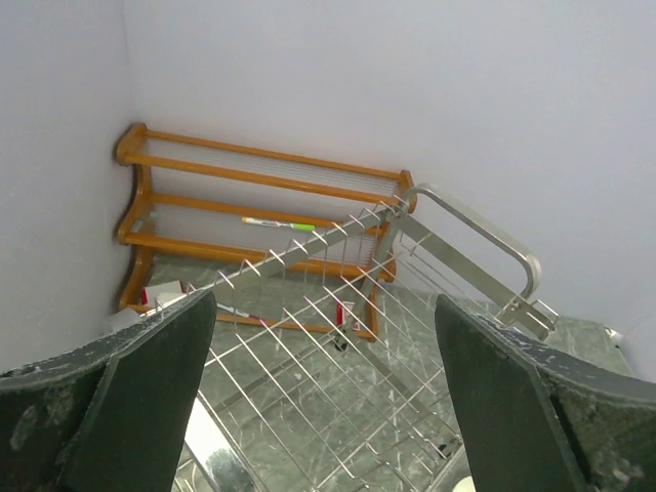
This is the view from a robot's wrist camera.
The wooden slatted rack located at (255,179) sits 67.1 centimeters from the camera.
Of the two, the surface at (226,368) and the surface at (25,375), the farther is the surface at (226,368).
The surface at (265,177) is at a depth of 67.2 centimeters.
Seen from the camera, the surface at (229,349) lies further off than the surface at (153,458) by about 64.8 centimeters.
